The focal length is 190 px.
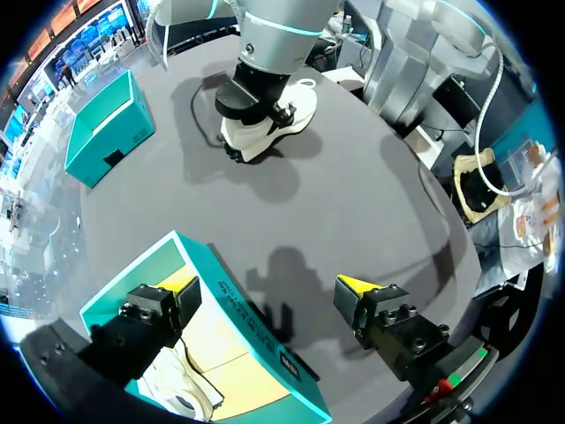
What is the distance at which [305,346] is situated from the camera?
0.291 metres

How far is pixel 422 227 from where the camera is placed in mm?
371

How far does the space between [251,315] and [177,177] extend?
13.43 inches

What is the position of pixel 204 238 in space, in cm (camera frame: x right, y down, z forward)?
(-14.6, 5.5, 35.3)

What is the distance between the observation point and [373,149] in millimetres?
435

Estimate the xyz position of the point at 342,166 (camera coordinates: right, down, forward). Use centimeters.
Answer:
(15.4, -10.6, 41.4)

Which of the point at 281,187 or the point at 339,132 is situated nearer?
the point at 281,187

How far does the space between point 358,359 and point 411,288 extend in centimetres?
20.3

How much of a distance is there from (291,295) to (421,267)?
32.7 centimetres

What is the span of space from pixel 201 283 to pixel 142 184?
0.355 m

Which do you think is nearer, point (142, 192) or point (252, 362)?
point (252, 362)

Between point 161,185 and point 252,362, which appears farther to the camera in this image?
point 161,185

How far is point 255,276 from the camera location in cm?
33.4

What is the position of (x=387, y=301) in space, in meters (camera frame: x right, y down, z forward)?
(0.048, 0.039, 0.063)

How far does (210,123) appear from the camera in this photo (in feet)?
1.474

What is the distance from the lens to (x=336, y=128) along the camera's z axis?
452 mm

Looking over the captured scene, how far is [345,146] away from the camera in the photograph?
43.4 centimetres

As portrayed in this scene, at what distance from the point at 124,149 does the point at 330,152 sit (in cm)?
58.4

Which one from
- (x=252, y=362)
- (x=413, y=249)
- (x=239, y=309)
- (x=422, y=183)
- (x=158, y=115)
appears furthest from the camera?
(x=158, y=115)

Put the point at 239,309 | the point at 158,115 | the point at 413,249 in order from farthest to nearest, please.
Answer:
the point at 158,115 → the point at 413,249 → the point at 239,309

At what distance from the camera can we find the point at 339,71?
89.6 centimetres

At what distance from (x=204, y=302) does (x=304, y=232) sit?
24.0cm

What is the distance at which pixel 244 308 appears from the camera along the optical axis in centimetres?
27.2
